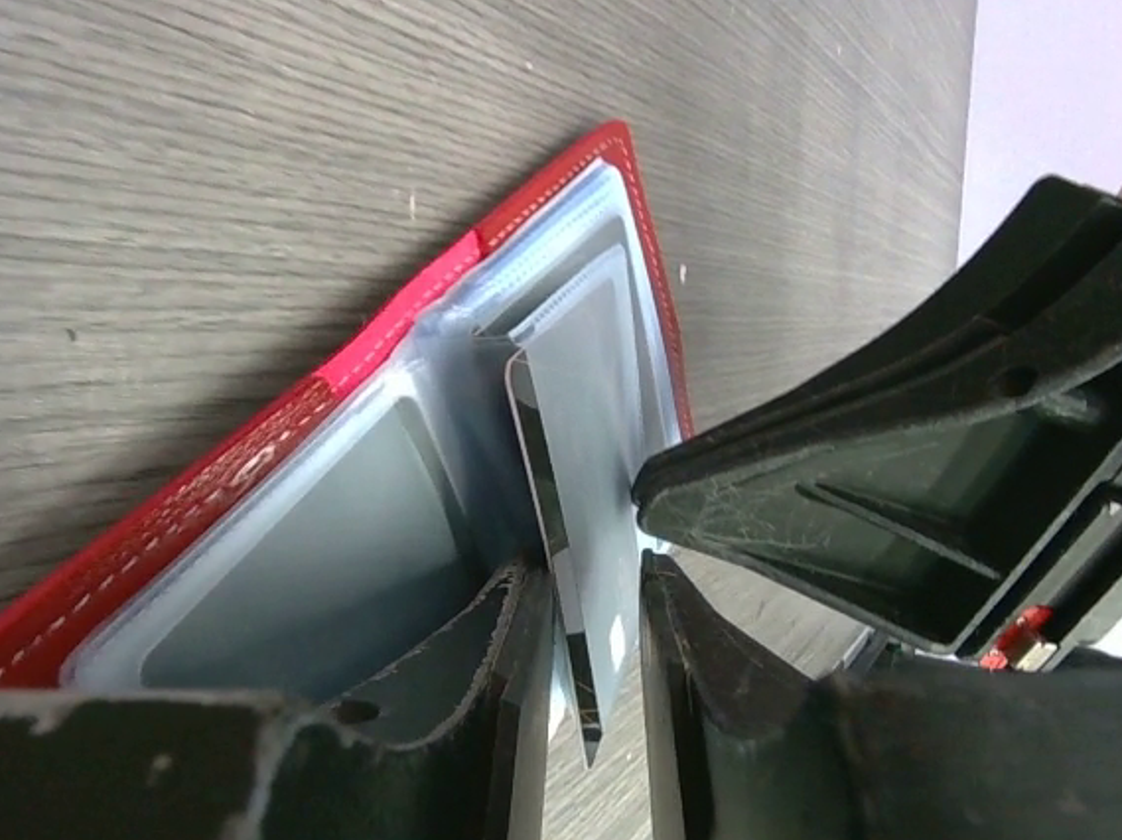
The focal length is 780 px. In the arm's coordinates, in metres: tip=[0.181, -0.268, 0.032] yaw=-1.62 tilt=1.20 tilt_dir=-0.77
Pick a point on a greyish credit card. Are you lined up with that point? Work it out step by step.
Greyish credit card: at (592, 622)
Where the gripper would land, going straight down: (591, 569)
Error right in the picture ≈ 0.000 m
Error up in the picture ≈ -0.011 m
Picture right, in the arm's axes = (cos(yaw), sin(yaw)) = (cos(-1.62), sin(-1.62)) = (-0.049, -0.999)
Picture up, in the arm's axes = (-sin(yaw), cos(yaw)) = (0.999, -0.049)
Move = error right × picture right + error up × picture up = 0.000 × (-0.049, -0.999) + (-0.011) × (0.999, -0.049) = (-0.011, 0.001) m
Target = tip + move = (0.181, -0.268) + (-0.011, 0.001) = (0.170, -0.267) m
Distance to move = √((-0.011)² + 0.001²) = 0.011 m
Lined up (within 0.02 m)? 0.011 < 0.02, so yes
